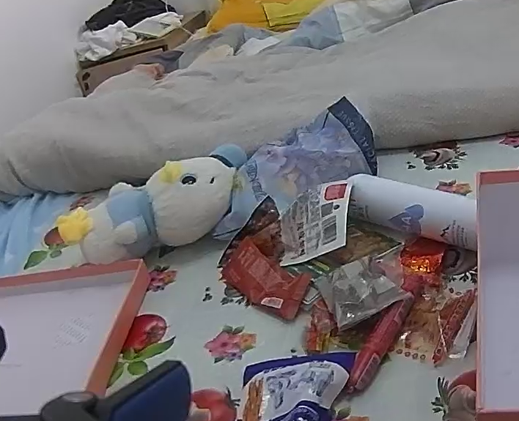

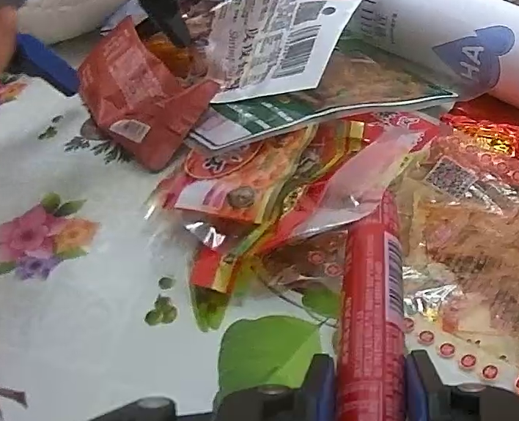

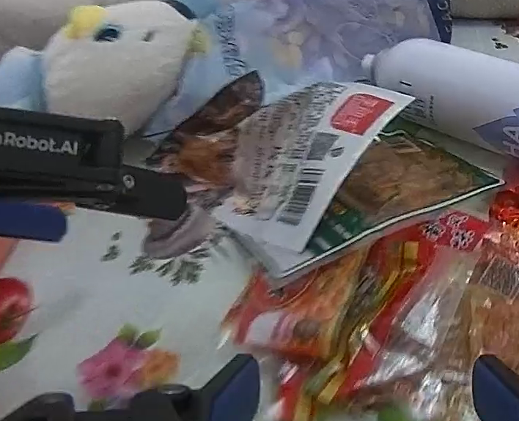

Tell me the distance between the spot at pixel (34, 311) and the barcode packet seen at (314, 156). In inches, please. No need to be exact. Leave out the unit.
8

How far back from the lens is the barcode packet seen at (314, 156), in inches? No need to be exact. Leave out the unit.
11

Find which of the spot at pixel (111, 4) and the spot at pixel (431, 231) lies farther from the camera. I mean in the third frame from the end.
spot at pixel (111, 4)

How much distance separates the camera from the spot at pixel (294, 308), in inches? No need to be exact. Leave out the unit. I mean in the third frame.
9

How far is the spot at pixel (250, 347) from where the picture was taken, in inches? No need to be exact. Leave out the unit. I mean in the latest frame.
9

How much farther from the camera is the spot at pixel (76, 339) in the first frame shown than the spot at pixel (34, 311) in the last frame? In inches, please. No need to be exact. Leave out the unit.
13

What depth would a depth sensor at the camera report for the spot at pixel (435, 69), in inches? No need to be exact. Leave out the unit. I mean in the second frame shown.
12

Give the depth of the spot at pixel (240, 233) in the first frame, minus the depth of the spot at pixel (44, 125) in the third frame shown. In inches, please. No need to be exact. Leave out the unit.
21

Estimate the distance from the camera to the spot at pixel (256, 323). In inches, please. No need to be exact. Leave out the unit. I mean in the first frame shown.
23

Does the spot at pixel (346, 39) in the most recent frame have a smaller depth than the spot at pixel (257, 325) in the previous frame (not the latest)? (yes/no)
no

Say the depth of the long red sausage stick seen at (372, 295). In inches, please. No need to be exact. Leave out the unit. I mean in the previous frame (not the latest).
6

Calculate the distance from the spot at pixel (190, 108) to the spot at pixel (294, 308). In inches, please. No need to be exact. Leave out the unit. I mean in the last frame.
8

